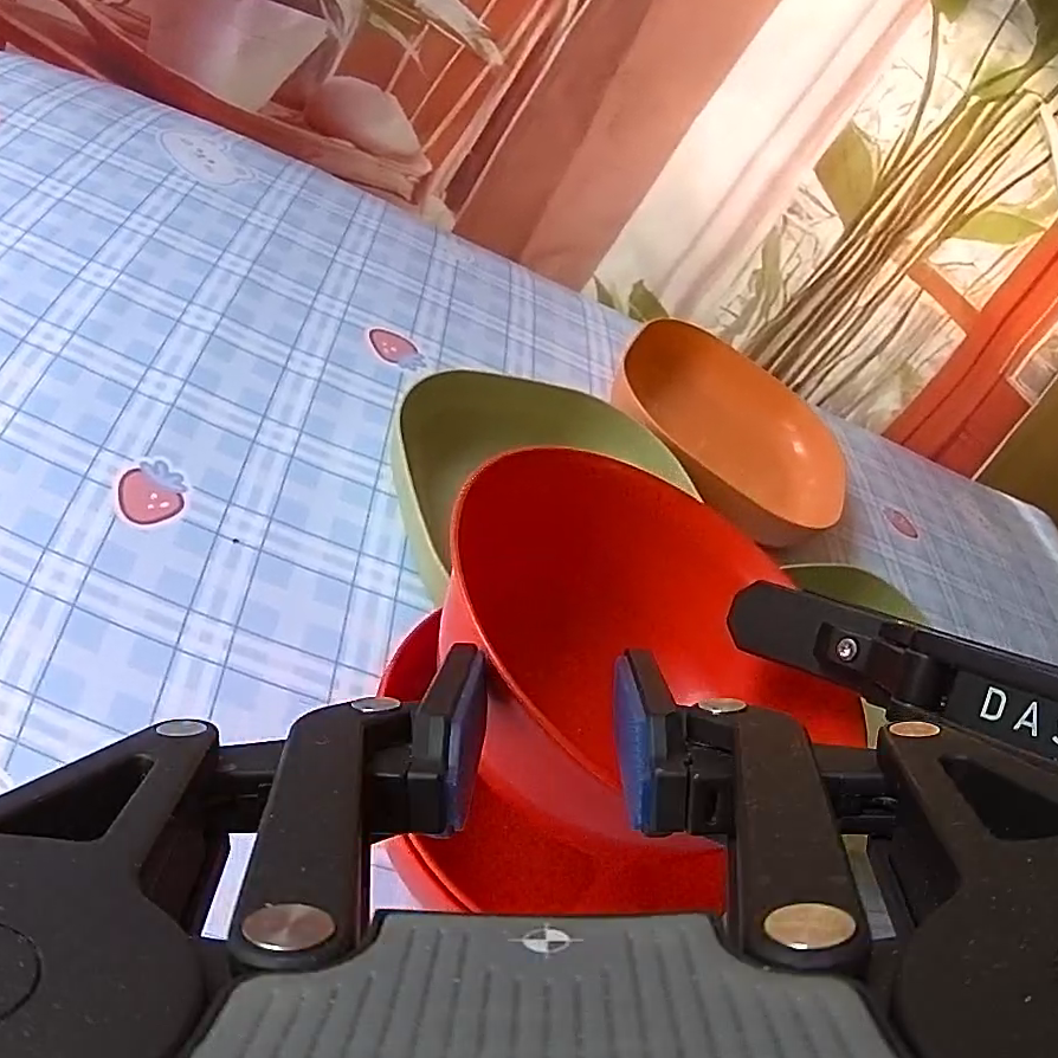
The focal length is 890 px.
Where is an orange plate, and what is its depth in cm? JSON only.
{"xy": [757, 455], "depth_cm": 51.8}
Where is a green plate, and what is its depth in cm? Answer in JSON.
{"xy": [456, 423], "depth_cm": 37.0}
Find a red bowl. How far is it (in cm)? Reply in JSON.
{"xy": [580, 556], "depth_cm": 21.6}
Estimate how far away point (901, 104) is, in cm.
56.5
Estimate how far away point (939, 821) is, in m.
0.073
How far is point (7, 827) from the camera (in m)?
0.069
